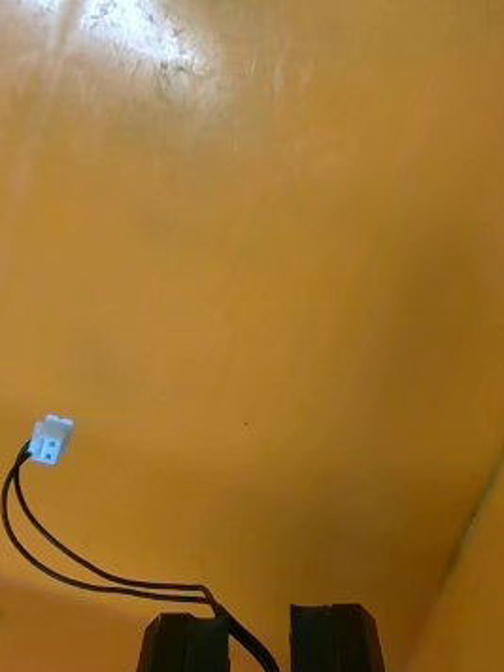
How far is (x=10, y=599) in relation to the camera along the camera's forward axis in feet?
0.740

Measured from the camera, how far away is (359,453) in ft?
0.708

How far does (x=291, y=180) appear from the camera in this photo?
0.193m

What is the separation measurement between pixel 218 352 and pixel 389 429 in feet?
0.177

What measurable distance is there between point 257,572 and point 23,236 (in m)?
0.119

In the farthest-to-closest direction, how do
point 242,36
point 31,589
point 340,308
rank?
point 31,589
point 340,308
point 242,36

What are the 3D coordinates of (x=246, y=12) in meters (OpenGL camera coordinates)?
(-0.001, 0.081, -0.181)

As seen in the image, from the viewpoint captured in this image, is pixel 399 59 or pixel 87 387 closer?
pixel 399 59

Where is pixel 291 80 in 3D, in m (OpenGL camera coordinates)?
(0.010, 0.066, -0.186)

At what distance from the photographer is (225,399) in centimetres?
21.1

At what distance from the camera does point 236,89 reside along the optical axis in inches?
7.35

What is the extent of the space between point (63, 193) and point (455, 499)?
0.462 ft

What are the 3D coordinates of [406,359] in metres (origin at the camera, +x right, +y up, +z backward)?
(0.043, -0.006, -0.207)

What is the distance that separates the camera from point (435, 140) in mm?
190

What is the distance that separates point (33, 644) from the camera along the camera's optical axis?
214 mm

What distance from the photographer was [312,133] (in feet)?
0.623

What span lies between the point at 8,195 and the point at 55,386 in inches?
2.13

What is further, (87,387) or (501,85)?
(87,387)

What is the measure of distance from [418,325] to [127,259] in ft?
0.267

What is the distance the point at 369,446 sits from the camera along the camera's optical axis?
215 mm

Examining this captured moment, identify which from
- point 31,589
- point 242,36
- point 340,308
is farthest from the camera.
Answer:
point 31,589
